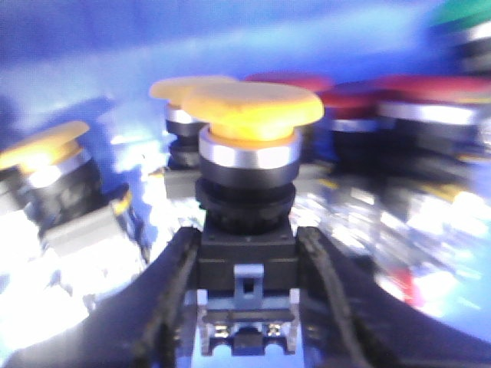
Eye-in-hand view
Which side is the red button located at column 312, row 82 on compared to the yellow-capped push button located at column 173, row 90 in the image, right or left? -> right
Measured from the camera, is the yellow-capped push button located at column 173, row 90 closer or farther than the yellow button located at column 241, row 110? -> farther
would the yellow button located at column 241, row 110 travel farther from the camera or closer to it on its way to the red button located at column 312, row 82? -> farther
